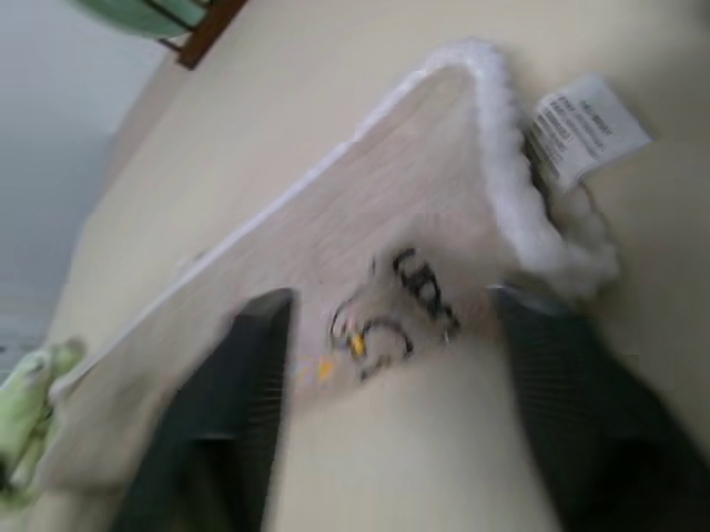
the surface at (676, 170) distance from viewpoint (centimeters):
10
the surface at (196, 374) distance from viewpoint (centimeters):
7
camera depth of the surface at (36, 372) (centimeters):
44
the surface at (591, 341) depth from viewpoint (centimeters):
7
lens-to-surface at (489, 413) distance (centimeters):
11
